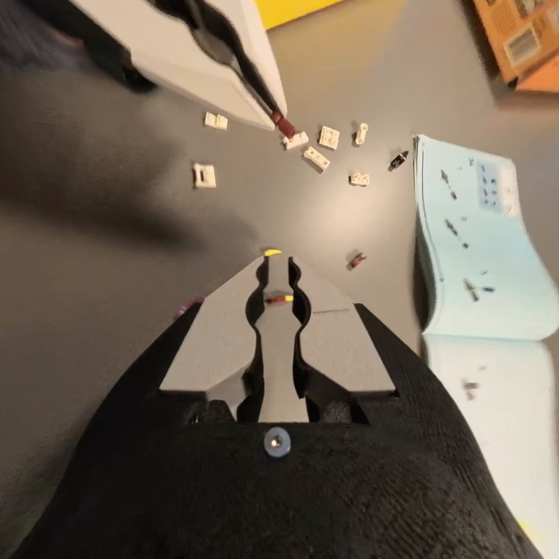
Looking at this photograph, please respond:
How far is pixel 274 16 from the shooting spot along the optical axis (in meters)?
0.207

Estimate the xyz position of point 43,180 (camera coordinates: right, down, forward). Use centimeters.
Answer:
(-15.5, -6.5, 15.4)

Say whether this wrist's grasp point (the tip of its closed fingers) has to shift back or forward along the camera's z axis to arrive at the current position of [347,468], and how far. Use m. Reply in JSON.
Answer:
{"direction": "back", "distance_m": 0.107}

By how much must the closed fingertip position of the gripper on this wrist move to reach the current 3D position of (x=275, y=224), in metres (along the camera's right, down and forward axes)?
(-0.003, -0.030, 0.031)

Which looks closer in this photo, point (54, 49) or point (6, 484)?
point (6, 484)

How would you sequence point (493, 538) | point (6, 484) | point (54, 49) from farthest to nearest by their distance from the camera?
point (54, 49) → point (6, 484) → point (493, 538)

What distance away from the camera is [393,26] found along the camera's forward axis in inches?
10.04

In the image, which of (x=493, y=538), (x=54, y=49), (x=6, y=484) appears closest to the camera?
(x=493, y=538)

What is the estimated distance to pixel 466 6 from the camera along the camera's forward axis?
0.290 meters

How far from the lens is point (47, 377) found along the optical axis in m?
0.136

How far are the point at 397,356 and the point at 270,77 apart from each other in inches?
5.04

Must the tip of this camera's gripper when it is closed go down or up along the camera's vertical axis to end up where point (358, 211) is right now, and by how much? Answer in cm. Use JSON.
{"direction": "up", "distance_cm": 4.5}

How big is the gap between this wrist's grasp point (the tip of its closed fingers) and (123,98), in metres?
0.171

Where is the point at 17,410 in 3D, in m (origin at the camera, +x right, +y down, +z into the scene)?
(-0.146, 0.073, 0.131)

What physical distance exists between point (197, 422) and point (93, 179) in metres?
0.180

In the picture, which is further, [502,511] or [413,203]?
[413,203]

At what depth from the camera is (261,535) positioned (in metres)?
0.039

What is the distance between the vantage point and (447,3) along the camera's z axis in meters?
0.283

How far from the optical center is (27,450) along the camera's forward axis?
0.128 metres

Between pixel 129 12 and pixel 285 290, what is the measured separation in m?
0.154

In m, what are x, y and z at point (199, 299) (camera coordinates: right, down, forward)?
(-0.055, 0.014, 0.160)

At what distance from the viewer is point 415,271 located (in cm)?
20.5

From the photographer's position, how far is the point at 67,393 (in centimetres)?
13.7

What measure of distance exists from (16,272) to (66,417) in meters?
0.091

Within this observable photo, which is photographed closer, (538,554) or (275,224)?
(538,554)

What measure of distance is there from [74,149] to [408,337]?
0.285 metres

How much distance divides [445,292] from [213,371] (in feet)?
0.633
